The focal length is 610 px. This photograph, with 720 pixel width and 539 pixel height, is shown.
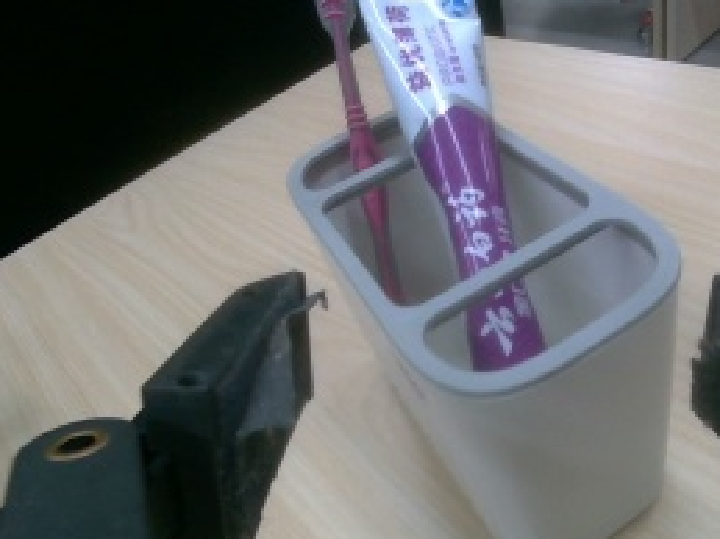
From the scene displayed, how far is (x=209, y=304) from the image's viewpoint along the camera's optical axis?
38.9 centimetres

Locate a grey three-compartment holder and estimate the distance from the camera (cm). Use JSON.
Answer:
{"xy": [543, 423], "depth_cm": 14.7}

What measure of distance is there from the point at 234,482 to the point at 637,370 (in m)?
0.115

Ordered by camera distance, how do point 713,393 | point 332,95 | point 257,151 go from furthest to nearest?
point 332,95
point 257,151
point 713,393

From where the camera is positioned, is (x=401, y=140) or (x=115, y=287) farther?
(x=115, y=287)

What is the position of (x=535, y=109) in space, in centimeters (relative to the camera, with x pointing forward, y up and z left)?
(44.2, 12.1, -13.3)

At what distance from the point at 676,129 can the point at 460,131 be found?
0.248m

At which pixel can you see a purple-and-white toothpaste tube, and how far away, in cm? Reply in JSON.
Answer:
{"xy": [451, 145], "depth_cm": 19.8}

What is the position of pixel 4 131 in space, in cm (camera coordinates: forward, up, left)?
(56.4, 11.8, 29.9)

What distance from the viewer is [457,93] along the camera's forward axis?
203 millimetres

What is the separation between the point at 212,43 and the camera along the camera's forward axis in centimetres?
63.2

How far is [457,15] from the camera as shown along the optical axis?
21.4 centimetres

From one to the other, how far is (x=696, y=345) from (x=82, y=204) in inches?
21.97

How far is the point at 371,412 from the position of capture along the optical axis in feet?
0.941

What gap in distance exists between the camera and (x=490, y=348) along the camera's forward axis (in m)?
0.181

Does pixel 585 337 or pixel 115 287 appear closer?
pixel 585 337

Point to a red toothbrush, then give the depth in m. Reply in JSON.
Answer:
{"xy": [351, 90], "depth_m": 0.230}

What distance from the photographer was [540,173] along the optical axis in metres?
0.198

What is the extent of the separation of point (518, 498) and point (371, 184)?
121 mm

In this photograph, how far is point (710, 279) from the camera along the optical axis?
0.274 m
